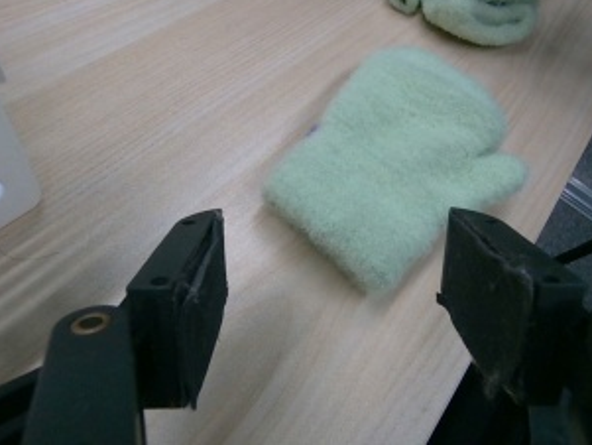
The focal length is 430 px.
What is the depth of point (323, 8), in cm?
23.1
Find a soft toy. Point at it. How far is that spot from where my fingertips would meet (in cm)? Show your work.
Where the fingertips would meet: at (339, 237), depth ~ 11.4 cm
Soft toy: at (486, 16), depth ~ 23.0 cm
Ahead = object depth - fingertip depth = 23.0 - 11.4 = 11.6 cm
Right of the fingertips ~ 9.0 cm
Down from the fingertips ~ -11.2 cm
Straight-line distance = sqrt(ahead**2 + right**2 + down**2) = sqrt(11.6**2 + 9.0**2 + (-11.2)**2) = 18.5 cm
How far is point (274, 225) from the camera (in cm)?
16.0
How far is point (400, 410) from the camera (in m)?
0.137
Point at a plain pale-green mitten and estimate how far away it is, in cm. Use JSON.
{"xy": [396, 162], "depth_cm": 15.8}
